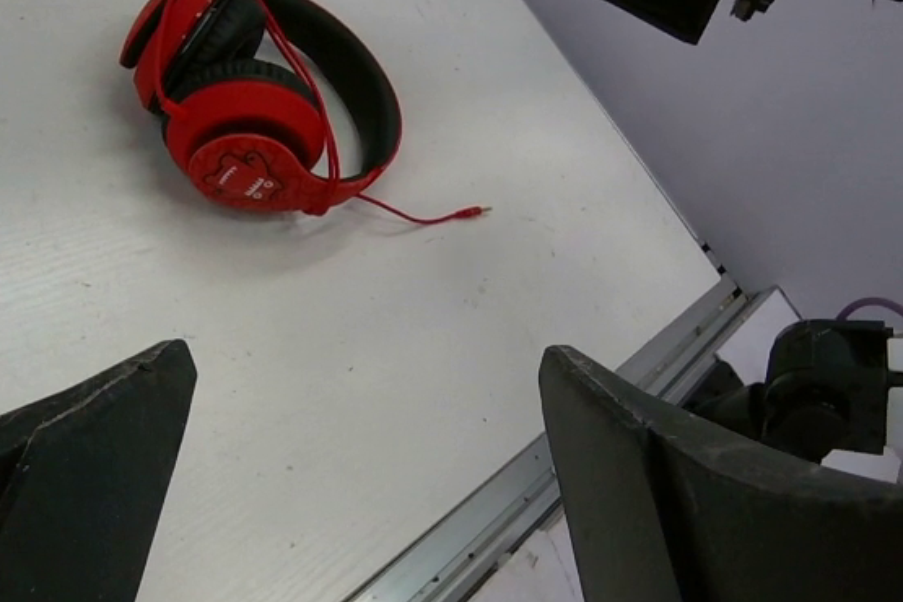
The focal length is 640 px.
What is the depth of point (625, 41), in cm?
73.1
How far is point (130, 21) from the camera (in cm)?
41.3
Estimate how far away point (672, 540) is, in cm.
8.1
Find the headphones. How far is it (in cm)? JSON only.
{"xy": [248, 132], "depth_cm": 32.4}
